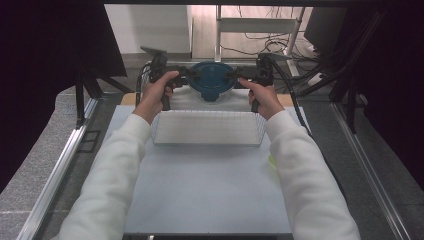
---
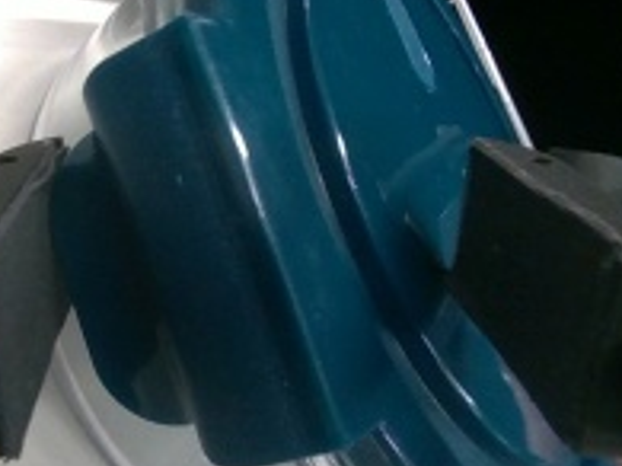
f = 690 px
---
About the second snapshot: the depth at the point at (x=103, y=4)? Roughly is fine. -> 182 mm
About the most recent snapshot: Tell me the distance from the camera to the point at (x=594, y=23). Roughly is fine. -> 1268 mm
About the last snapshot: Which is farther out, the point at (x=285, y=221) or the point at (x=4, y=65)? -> the point at (x=4, y=65)
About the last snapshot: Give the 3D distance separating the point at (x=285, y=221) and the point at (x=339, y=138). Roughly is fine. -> 23 mm
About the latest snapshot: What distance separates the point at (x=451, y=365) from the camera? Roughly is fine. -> 101 mm
